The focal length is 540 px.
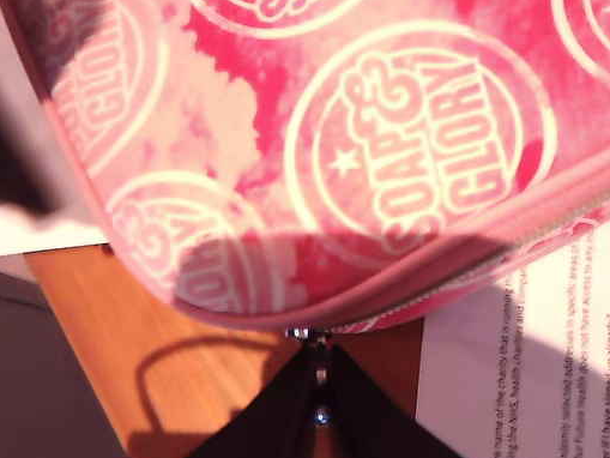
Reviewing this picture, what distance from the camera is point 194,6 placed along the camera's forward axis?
0.147 meters

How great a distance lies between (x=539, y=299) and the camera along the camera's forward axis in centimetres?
18.8

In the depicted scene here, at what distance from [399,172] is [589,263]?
10.3 centimetres

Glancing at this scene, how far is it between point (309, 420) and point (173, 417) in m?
0.115

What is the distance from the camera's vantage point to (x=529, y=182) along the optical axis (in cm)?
11.5

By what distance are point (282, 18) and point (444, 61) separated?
1.70 inches

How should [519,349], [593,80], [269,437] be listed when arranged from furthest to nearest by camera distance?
1. [519,349]
2. [593,80]
3. [269,437]

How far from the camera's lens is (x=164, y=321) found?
0.707 feet

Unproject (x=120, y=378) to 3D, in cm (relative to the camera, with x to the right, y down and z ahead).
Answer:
(-7.3, 5.9, 21.4)

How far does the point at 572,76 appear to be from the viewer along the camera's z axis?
0.114 meters

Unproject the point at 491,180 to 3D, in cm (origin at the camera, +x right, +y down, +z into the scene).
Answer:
(4.0, -1.0, 11.8)

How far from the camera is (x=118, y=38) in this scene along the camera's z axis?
0.155 m

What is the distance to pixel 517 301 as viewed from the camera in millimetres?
189

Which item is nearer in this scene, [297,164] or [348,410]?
[348,410]

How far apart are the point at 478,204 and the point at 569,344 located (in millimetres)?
95

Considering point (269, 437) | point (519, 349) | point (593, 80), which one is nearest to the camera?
point (269, 437)

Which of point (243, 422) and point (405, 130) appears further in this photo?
point (405, 130)

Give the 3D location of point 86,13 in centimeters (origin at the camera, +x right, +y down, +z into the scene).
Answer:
(-6.1, -6.0, 15.6)

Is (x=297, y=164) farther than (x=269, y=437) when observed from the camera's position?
Yes

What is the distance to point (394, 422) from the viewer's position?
0.091 m

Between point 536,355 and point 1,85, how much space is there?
0.252 m

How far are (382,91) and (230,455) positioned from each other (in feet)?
0.282

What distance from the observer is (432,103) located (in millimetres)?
124
